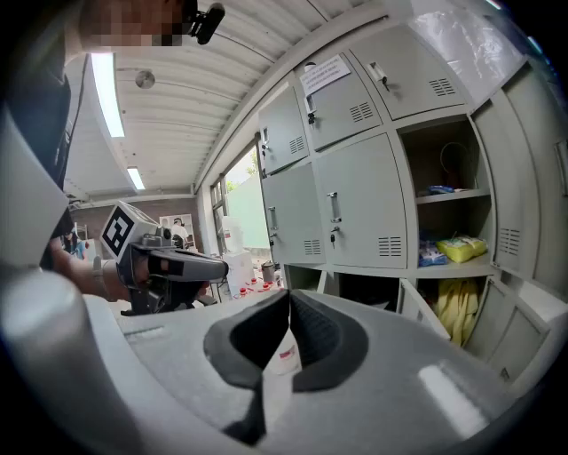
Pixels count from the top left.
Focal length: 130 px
The distance separating the surface at (x=220, y=144) and the surface at (x=261, y=138) is roughly 2.07 metres.
Comparing the surface at (x=265, y=267) with the surface at (x=220, y=144), the object at greater depth is the surface at (x=220, y=144).
Along the camera's viewing axis, the surface at (x=310, y=280) is 0.81 metres out.
The distance separating the surface at (x=212, y=211) and the surface at (x=265, y=267) is roughly 2.93 metres.
